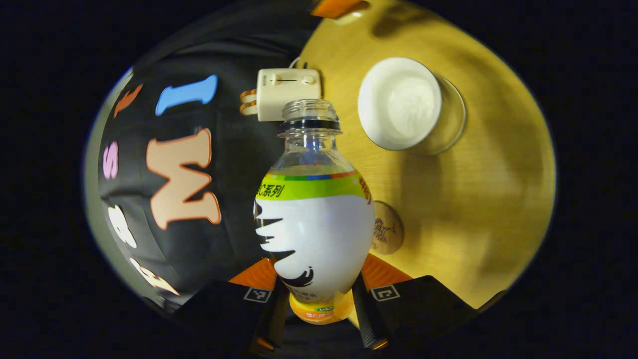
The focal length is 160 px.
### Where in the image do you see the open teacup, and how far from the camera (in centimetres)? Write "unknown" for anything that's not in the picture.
(400, 102), 14.6 cm

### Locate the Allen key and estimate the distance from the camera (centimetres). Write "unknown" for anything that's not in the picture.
unknown

